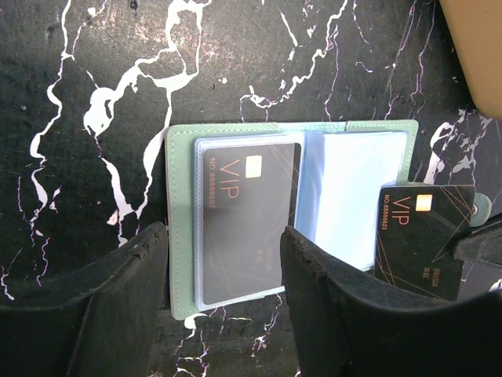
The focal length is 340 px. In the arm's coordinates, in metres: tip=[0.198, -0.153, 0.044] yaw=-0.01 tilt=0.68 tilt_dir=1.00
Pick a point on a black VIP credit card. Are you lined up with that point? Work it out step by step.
Black VIP credit card: pixel (423, 211)
Spot straight below the gripper: (207, 217)
Offset right in the picture ≈ 0.140 m
Offset up in the picture ≈ -0.015 m
Picture right, in the arm's axes = (cos(yaw), sin(yaw)) = (cos(-0.01), sin(-0.01)) = (1.000, -0.010)
Picture up, in the arm's axes = (-sin(yaw), cos(yaw)) = (0.010, 1.000)
Move = offset right × picture right + offset up × picture up = 0.140 × (1.000, -0.010) + (-0.015) × (0.010, 1.000) = (0.140, -0.016) m
Target = tip + move = (0.198, -0.153) + (0.140, -0.016) = (0.338, -0.169) m
Distance to move = √(0.140² + (-0.016)²) = 0.141 m
Lined up (within 0.02 m)? 0.141 ≥ 0.02, so no
